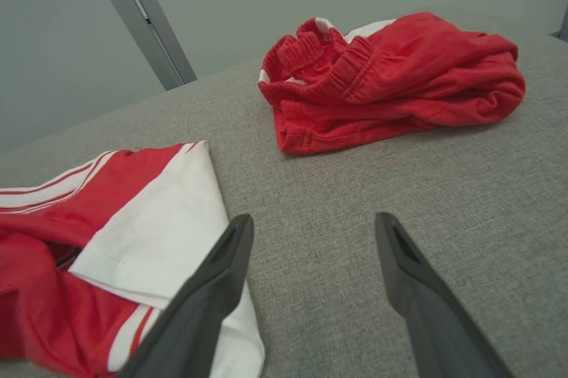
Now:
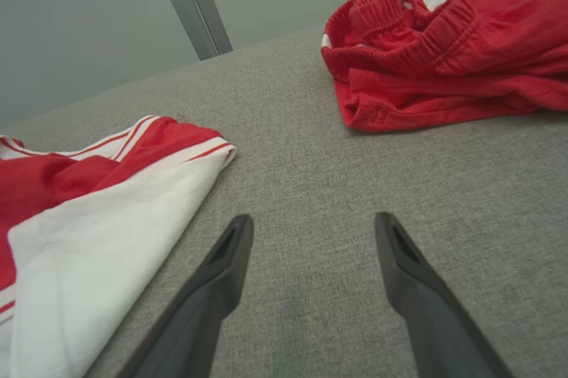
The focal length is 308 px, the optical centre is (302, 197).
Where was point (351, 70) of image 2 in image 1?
[282, 102]
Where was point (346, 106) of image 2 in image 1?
[281, 133]
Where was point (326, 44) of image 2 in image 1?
[263, 79]
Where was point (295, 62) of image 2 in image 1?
[242, 92]
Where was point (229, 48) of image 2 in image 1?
[192, 77]
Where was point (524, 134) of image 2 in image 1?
[426, 147]
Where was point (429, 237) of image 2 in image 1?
[343, 241]
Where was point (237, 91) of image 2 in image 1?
[190, 123]
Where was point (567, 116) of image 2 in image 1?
[462, 129]
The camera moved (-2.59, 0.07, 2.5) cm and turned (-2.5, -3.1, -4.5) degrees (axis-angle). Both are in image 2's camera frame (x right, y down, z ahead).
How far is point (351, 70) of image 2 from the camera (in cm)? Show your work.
Same point in image 1: (282, 102)
Lens distortion: small
Without the rotation = (282, 102) rotated by (2.5, 3.1, 4.5) degrees = (307, 87)
Disparity in x = 307 − 351 = -44 px
Pixels from centre = 307 − 302 = 5 px
Depth = (focal length × move right − pixels from centre × move ahead) ÷ disparity = (308 × (-2.59) − 5 × 2.5) ÷ (-44) = (-797.72 − 12.5) ÷ (-44) = -810.22 ÷ (-44) = 18.4 cm
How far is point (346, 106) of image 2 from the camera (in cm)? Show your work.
Same point in image 1: (281, 133)
Lens distortion: small
Without the rotation = (281, 133) rotated by (2.5, 3.1, 4.5) degrees = (303, 118)
Disparity in x = 303 − 346 = -43 px
Pixels from centre = 303 − 302 = 1 px
Depth = (focal length × move right − pixels from centre × move ahead) ÷ disparity = (308 × (-2.59) − 1 × 2.5) ÷ (-43) = (-797.72 − 2.5) ÷ (-43) = -800.22 ÷ (-43) = 18.6 cm
